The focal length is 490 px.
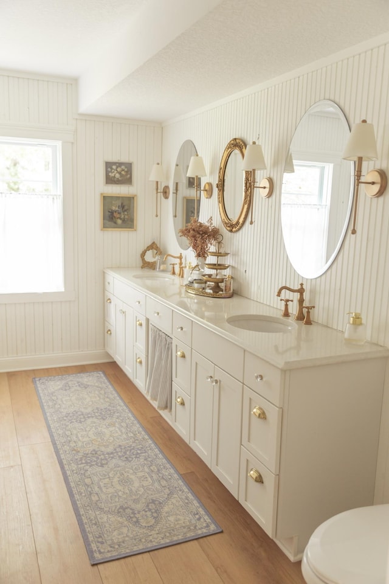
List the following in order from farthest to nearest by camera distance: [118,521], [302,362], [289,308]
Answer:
[289,308]
[118,521]
[302,362]

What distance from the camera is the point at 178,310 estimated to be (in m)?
2.87

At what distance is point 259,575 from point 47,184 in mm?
3552

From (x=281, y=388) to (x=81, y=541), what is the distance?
1.16 metres

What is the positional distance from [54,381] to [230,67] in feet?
9.42

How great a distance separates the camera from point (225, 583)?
1967 mm

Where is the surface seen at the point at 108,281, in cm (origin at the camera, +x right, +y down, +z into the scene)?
(-79, -10, 450)

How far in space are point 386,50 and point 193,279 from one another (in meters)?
1.86

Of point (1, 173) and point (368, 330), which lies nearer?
point (368, 330)

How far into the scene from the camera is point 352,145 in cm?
201

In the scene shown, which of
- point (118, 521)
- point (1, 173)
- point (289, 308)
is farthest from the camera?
point (1, 173)

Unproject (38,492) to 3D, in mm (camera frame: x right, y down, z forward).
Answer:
(-819, 1052, 2570)

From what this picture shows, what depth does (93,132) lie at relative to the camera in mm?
4383

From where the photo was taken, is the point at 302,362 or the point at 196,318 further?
the point at 196,318

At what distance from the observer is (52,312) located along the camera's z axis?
4.50 m

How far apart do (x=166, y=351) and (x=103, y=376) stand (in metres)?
1.37

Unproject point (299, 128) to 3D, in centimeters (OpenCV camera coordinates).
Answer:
(56, -88, 264)

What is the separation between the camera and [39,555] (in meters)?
2.10

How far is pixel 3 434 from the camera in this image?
3215 millimetres

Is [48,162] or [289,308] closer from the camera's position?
[289,308]

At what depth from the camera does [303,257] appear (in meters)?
2.65

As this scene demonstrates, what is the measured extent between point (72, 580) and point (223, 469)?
0.84 m

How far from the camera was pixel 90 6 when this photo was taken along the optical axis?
2.73 m
